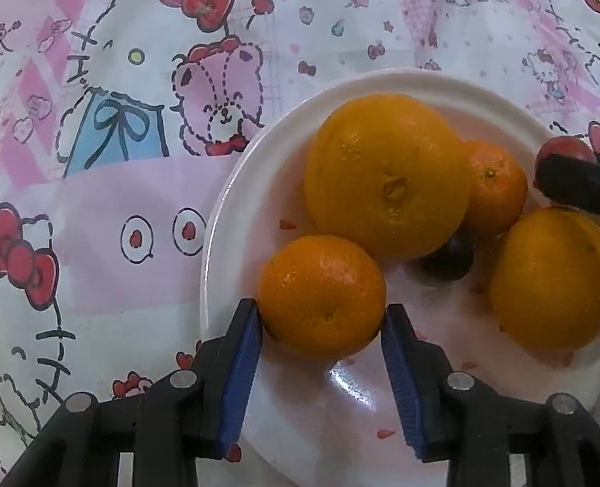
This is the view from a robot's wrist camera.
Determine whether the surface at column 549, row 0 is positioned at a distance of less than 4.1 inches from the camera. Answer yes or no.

no

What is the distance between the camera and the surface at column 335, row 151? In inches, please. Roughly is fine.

Its depth is about 4 inches.

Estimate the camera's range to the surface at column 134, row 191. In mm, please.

Close to 136 millimeters.

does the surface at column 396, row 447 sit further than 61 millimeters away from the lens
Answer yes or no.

yes

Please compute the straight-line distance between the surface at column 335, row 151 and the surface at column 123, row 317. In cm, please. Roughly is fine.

I'd say 10 centimeters.

